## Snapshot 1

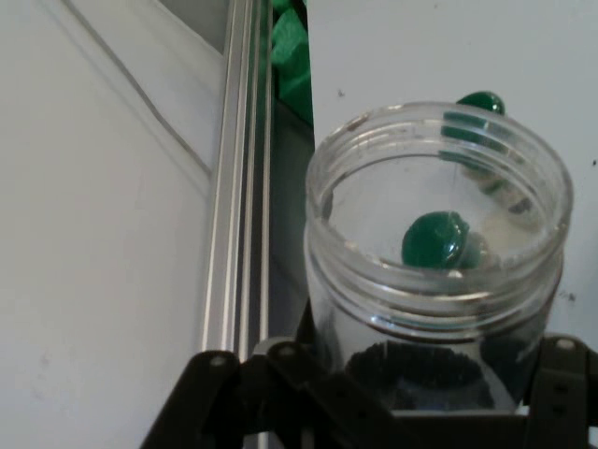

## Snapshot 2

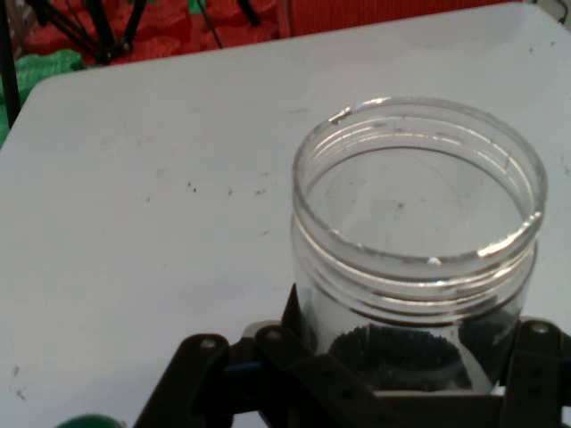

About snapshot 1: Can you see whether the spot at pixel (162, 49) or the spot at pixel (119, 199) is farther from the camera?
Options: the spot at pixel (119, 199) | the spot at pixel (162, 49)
the spot at pixel (162, 49)
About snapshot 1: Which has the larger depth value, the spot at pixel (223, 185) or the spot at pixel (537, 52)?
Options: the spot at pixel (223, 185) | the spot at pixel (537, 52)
the spot at pixel (223, 185)
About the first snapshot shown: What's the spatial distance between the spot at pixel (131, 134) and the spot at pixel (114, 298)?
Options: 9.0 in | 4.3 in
9.0 in
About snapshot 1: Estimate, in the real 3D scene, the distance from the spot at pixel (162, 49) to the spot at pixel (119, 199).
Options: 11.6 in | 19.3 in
11.6 in
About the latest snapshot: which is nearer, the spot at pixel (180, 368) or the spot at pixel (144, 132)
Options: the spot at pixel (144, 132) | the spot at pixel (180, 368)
the spot at pixel (180, 368)
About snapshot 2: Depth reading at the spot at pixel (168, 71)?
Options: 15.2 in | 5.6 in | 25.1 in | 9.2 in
25.1 in
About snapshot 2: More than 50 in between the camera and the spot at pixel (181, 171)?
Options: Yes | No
No
